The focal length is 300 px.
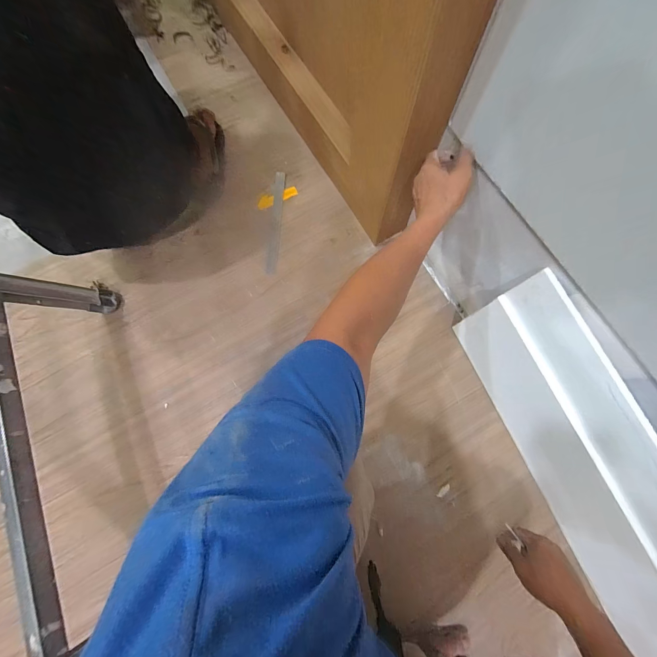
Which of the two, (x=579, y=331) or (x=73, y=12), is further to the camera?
(x=73, y=12)

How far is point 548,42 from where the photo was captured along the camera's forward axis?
1.056ft

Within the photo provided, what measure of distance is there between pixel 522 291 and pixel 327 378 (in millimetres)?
418

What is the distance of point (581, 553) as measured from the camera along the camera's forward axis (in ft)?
1.864

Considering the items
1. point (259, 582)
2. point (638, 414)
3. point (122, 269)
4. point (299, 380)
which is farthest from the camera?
point (122, 269)

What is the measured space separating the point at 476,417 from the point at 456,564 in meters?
0.291

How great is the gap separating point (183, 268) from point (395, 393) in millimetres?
591

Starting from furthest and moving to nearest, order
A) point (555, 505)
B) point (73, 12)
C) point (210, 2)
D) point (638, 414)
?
1. point (210, 2)
2. point (555, 505)
3. point (73, 12)
4. point (638, 414)

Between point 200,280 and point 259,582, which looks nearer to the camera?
point 259,582

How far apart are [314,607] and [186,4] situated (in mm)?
1474

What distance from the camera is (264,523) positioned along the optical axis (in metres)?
0.168

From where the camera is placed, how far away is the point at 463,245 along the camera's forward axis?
2.009ft

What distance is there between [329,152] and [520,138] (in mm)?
452

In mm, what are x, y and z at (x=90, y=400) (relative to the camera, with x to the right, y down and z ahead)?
(-521, 159, 671)

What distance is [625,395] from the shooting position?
0.406 meters

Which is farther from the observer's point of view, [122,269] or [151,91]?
[122,269]

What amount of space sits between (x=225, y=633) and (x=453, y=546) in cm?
62.9

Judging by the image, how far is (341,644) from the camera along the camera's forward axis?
16.1 centimetres

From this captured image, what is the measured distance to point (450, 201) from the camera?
0.433m

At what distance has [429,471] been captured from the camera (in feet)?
2.063

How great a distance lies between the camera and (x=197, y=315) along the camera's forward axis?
0.716 meters

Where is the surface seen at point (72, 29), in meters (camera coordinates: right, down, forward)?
(-0.409, -0.478, 0.510)

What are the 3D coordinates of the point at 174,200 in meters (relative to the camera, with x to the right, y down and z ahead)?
(-0.364, -0.301, 0.734)
